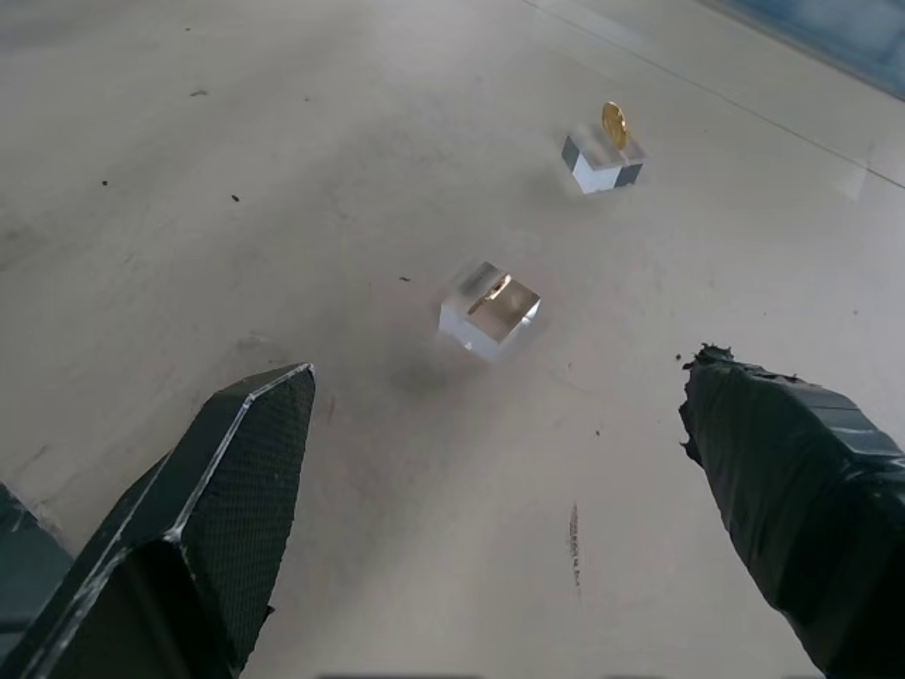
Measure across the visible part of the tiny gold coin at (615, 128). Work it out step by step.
Actual span ≈ 2.1 cm
Endpoints: (608, 104), (621, 148)
Span in pixels = sqrt((621 - 608)^2 + (148 - 104)^2) = 46 px
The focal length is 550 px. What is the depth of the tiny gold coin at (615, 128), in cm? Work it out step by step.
Distance = focal length * actual span / span in pixels = 550 * 2.1 / 46 = 25.1 cm
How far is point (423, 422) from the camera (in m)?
0.192
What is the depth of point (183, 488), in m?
0.063
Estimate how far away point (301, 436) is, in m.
0.094
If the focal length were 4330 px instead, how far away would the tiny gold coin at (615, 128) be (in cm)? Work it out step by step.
Distance = focal length * actual span / span in pixels = 4330 * 2.1 / 46 = 197.7 cm
